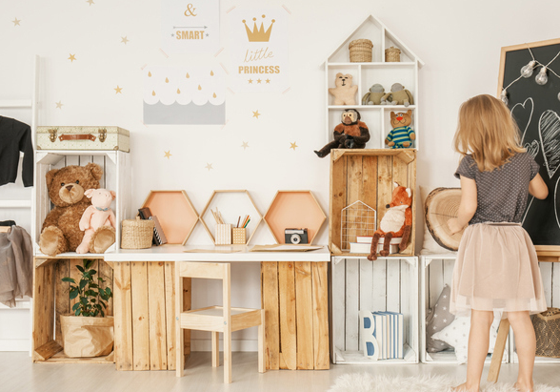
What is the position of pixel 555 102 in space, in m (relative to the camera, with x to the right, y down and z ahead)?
(1.28, -0.43, 2.32)

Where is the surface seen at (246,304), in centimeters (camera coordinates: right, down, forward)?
(-20, 65, 302)

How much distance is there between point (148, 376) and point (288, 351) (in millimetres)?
715

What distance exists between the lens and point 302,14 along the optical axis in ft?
9.91

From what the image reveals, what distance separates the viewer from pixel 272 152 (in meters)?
3.03

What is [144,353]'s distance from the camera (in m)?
2.62

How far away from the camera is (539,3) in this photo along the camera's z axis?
2949mm

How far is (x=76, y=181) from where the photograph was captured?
9.74 feet

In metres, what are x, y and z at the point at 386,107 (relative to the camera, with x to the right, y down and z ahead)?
(0.62, -0.52, 2.92)

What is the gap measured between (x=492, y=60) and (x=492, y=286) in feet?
5.11

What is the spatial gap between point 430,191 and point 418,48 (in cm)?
86

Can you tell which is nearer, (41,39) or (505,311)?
(505,311)

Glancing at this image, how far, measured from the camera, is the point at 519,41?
2957mm

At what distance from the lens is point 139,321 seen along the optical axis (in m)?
2.63

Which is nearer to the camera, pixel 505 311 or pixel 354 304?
pixel 505 311

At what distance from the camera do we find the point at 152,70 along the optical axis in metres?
3.06

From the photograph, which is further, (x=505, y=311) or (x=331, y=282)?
(x=331, y=282)

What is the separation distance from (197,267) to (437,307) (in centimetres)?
136

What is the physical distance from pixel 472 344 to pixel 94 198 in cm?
212

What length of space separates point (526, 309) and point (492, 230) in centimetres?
35

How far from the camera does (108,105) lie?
10.1 feet
